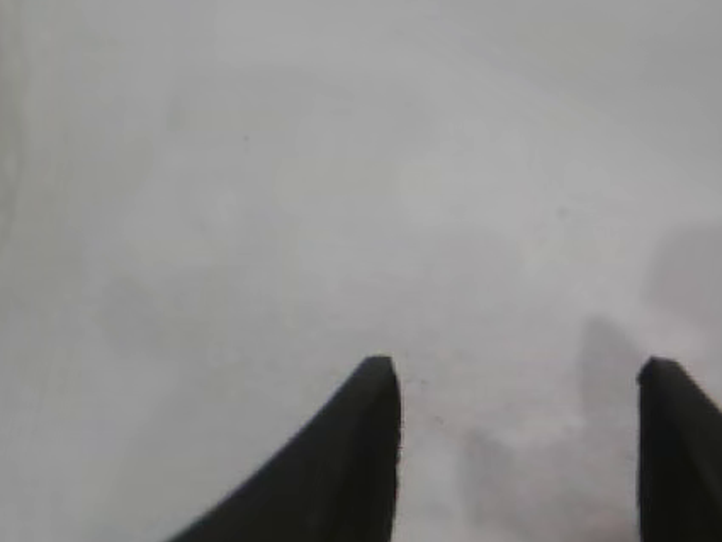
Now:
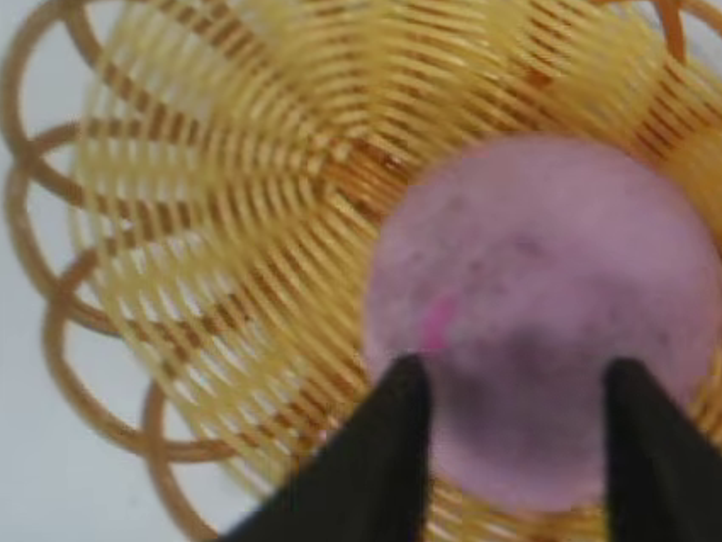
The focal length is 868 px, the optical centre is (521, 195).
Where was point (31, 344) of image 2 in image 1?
out of view
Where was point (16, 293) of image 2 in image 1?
out of view
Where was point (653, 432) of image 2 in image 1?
on the gripper
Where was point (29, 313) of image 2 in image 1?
out of view
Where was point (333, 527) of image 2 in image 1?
on the gripper
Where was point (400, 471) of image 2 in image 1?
on the gripper
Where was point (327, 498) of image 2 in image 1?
on the gripper
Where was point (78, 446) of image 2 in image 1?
out of view
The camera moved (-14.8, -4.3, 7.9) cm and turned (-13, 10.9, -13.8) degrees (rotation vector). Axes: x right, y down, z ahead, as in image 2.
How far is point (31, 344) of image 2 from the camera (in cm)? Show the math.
Match in image 1: out of view, so can't triangulate
Depth by eye ≈ 22.0 cm
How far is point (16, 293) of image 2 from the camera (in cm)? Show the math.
Match in image 1: out of view, so can't triangulate
Depth by eye ≈ 21.9 cm
